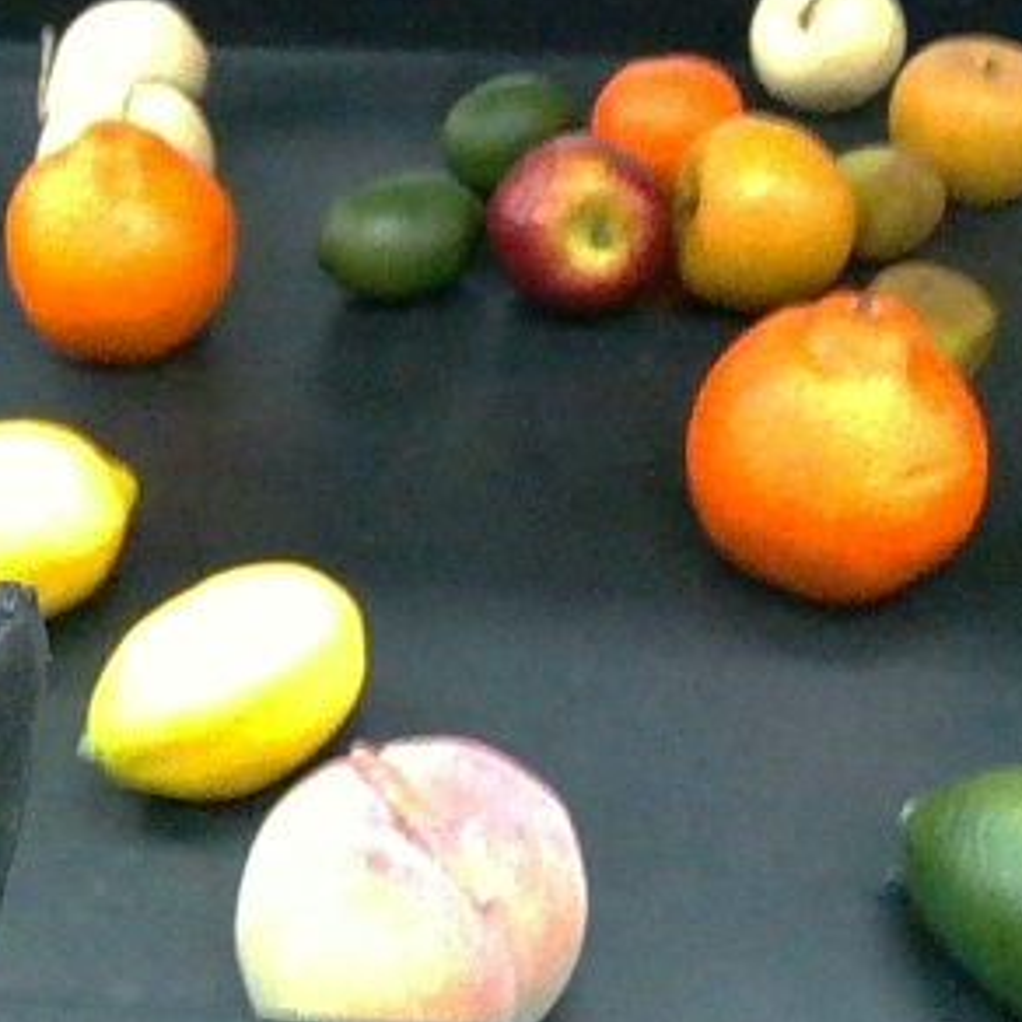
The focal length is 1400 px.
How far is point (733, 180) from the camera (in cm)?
62.7
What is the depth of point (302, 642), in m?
0.40
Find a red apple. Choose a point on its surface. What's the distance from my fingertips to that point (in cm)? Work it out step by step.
Where the fingertips would meet: at (597, 637), depth ≈ 10.0 cm
Red apple: at (575, 211), depth ≈ 62.7 cm
Ahead = object depth - fingertip depth = 62.7 - 10.0 = 52.7 cm
Right of the fingertips ≈ 3.2 cm
Down from the fingertips ≈ -7.3 cm
Straight-line distance = √(ahead² + right² + down²) = √(52.7² + 3.2² + (-7.3)²) = 53.3 cm
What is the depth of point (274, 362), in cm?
62.5
